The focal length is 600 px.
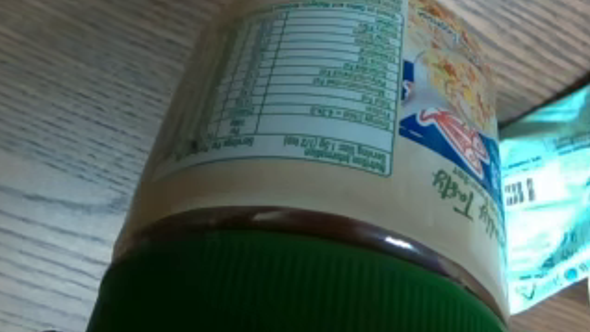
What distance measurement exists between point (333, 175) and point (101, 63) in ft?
0.466

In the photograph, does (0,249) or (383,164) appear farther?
(0,249)

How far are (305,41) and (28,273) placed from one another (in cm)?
18.2

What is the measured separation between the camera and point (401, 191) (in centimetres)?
8.8

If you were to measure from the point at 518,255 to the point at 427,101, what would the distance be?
15.0cm

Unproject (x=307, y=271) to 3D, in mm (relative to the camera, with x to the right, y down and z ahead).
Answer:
(1, 13, 77)

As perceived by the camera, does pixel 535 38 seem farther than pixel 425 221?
Yes

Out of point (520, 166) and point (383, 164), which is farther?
point (520, 166)

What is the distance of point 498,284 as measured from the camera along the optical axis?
0.094 meters

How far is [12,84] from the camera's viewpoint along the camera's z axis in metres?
0.203

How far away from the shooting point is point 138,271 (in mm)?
85

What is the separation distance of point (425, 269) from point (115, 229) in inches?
6.80

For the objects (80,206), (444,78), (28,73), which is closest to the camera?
(444,78)

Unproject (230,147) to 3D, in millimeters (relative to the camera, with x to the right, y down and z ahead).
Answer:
(-10, -3, 92)

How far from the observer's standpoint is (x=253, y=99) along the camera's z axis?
0.320 feet

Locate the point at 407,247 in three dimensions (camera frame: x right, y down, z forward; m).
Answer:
(0.015, 0.011, 0.083)

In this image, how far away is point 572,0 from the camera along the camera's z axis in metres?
0.212

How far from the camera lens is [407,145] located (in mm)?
93

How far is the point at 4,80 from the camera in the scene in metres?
0.202

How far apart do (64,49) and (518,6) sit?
15.6cm

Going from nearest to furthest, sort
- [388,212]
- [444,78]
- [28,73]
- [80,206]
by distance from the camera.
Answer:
[388,212]
[444,78]
[28,73]
[80,206]

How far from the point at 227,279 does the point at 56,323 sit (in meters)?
0.200

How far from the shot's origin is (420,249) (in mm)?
84
